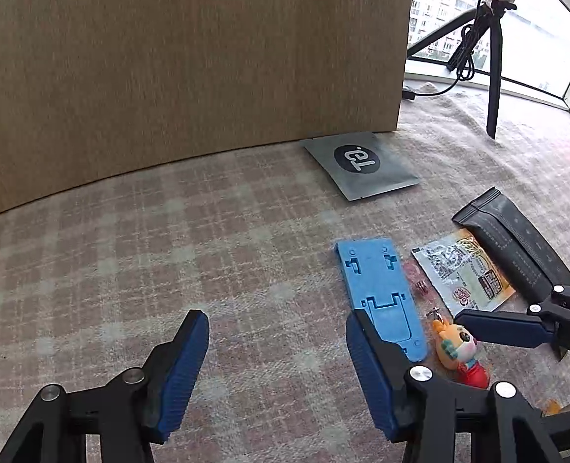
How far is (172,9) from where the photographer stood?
0.15 metres

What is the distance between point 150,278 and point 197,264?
29 mm

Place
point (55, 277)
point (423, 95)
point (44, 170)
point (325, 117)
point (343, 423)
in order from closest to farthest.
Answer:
1. point (343, 423)
2. point (55, 277)
3. point (44, 170)
4. point (325, 117)
5. point (423, 95)

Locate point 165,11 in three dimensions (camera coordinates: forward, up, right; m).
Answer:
(0.146, 0.144, -0.077)

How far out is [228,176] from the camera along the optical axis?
0.21 metres

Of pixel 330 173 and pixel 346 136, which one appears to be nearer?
pixel 330 173

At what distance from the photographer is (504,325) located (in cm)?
12.2

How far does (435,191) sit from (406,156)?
1.82 inches

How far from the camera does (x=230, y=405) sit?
4.70 inches

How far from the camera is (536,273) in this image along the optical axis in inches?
6.51

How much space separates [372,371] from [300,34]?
0.22m

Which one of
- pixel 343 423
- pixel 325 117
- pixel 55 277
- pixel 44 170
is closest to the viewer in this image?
pixel 343 423

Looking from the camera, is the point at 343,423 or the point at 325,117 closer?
the point at 343,423

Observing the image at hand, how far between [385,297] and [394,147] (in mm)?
161

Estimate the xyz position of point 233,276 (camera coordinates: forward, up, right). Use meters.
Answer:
(0.162, -0.025, -0.028)

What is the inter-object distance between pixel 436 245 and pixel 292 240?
0.10 meters

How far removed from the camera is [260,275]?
16.4cm

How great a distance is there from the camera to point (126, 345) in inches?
5.12

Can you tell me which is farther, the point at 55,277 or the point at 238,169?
the point at 238,169

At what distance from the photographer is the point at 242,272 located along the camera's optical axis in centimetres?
16.4

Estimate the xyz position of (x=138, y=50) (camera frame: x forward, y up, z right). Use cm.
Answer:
(15.7, 12.0, -9.6)

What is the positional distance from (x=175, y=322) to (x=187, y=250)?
0.148ft

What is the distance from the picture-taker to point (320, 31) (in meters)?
0.19
